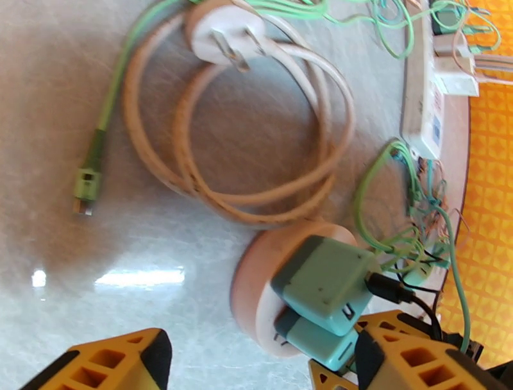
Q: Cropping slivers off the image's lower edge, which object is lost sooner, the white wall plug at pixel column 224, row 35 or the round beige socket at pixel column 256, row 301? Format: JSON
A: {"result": "the round beige socket"}
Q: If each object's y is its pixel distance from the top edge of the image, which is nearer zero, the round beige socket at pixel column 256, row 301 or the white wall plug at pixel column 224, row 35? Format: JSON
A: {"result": "the white wall plug"}
